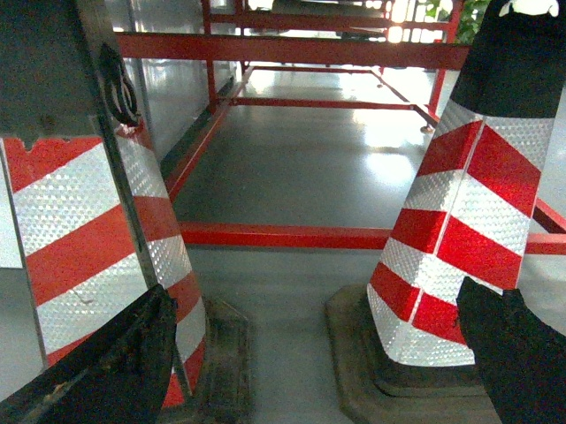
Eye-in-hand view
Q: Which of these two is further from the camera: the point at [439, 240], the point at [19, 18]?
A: The point at [439, 240]
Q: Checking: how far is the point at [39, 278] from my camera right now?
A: Approx. 41.1 centimeters
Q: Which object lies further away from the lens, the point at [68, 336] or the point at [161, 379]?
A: The point at [68, 336]
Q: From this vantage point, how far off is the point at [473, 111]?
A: Approx. 45.3 centimeters
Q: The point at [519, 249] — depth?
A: Approx. 52.3 centimeters
